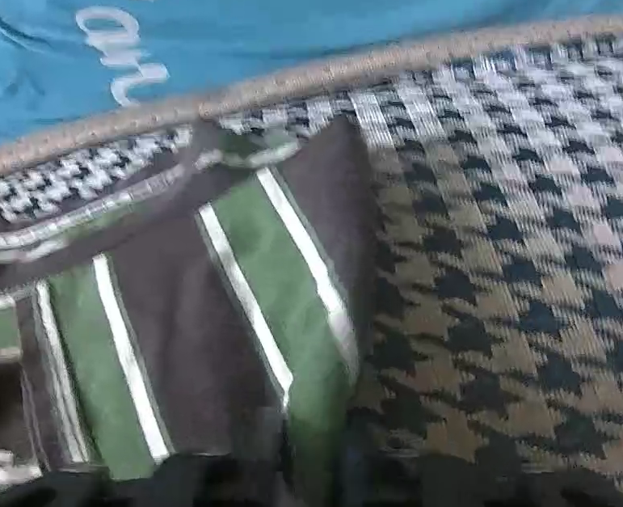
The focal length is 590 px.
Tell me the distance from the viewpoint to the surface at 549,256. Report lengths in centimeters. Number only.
20.4
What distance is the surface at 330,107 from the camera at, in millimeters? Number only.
312
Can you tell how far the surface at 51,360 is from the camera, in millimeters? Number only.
206
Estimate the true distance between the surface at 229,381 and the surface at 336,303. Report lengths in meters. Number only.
0.041
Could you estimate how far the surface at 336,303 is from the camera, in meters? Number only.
0.182
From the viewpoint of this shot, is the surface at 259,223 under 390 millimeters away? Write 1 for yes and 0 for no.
1
